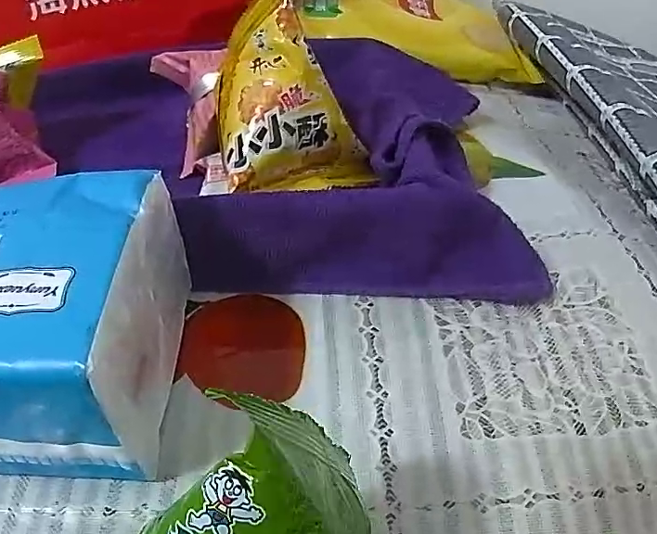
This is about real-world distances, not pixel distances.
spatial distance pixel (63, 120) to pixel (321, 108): 0.22 m
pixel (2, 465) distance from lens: 0.14 m
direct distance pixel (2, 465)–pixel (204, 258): 0.10 m
